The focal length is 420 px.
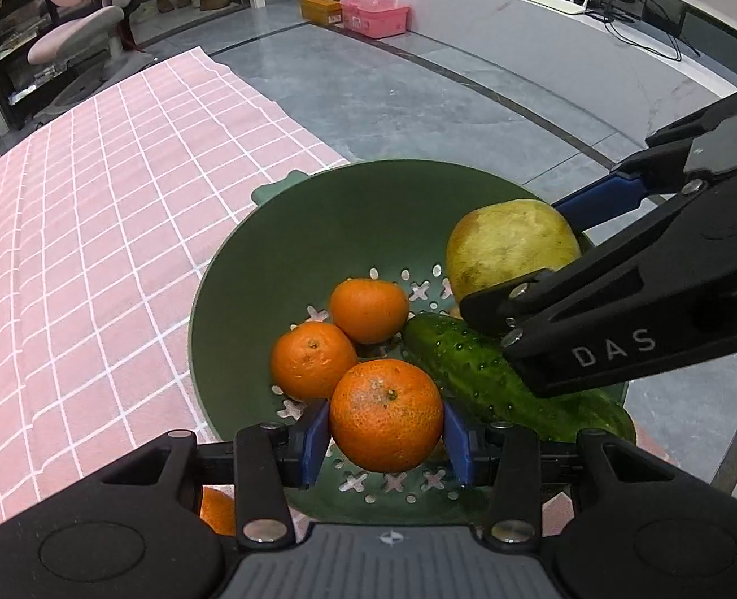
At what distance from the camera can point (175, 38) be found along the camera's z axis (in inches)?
77.39

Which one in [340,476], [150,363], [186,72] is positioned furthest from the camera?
[186,72]

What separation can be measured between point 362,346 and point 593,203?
152 millimetres

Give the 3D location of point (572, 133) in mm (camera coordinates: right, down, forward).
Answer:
(607, -505, 1098)

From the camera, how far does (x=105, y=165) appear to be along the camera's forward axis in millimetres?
411

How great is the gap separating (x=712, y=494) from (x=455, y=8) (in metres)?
1.783

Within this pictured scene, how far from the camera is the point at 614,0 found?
977 mm

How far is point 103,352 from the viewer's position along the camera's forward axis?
0.859 feet

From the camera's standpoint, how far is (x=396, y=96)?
1231 mm

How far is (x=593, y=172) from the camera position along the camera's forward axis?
98.3cm

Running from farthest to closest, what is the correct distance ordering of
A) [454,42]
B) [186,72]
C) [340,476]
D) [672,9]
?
1. [454,42]
2. [672,9]
3. [186,72]
4. [340,476]

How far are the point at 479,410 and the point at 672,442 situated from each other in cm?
68.1

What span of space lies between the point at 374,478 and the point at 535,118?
1246 millimetres

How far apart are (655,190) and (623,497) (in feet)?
0.443

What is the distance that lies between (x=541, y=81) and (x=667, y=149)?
4.716 feet

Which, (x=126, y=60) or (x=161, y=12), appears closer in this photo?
(x=126, y=60)

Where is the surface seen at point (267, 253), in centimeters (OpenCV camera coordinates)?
(-5.4, -2.5, 22.1)

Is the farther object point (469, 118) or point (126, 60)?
point (126, 60)

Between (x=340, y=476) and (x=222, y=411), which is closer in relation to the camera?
(x=222, y=411)

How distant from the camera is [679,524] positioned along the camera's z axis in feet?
0.156

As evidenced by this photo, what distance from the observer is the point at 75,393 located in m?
0.242

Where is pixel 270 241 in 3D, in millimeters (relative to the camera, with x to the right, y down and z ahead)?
(-53, -31, 221)

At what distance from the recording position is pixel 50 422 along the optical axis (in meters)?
0.229
